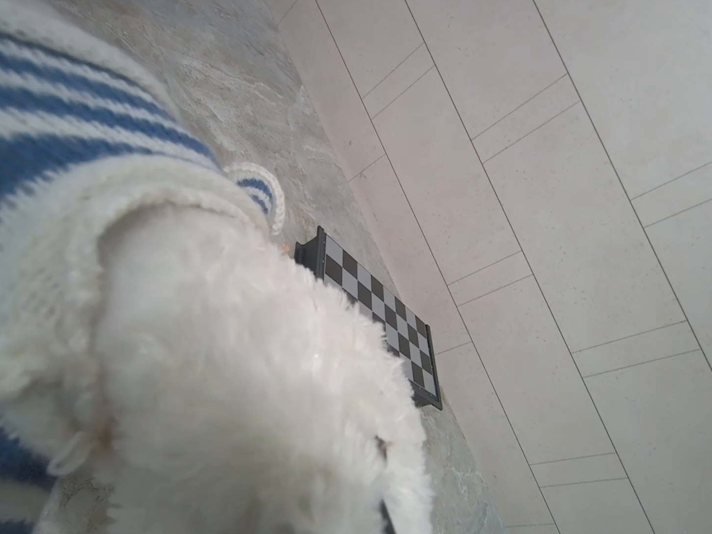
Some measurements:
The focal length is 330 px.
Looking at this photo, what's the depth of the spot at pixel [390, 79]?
57.8 centimeters.
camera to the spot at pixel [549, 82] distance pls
48.6 centimeters.
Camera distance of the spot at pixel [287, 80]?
55.9 centimeters.
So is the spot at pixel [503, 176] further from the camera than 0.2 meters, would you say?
Yep.
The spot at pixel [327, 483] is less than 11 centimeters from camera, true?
Yep.
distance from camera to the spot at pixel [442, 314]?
57.9 centimeters.
